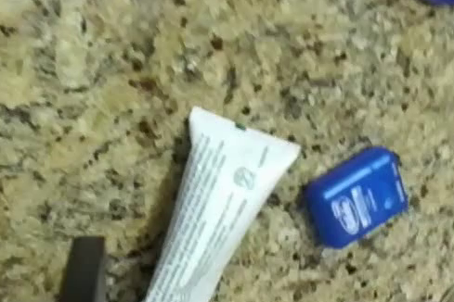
- More than 8 cm wide: is that true of the blue floss box? (Y/N)
- N.
- What's the distance from my viewpoint to the blue floss box? [cm] A rough figure will do.
- 36 cm.
